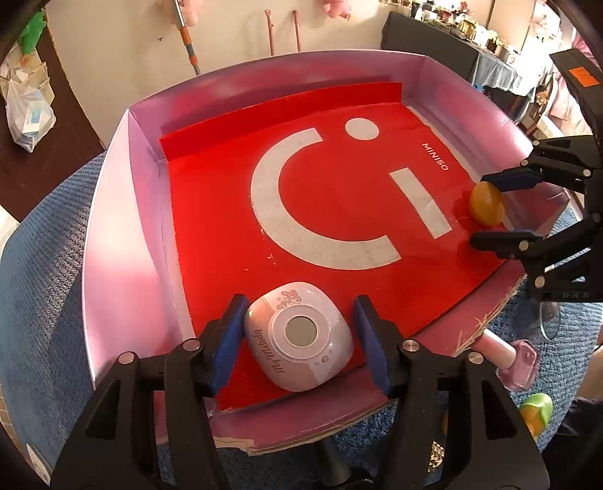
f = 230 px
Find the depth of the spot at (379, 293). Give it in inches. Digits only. 5.2
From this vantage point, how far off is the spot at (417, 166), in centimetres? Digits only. 17.8
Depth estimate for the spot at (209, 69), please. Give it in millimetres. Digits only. 888
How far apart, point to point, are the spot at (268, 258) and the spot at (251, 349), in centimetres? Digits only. 6.0
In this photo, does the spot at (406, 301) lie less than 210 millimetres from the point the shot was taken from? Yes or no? Yes.
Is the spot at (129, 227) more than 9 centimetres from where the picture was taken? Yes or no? Yes.
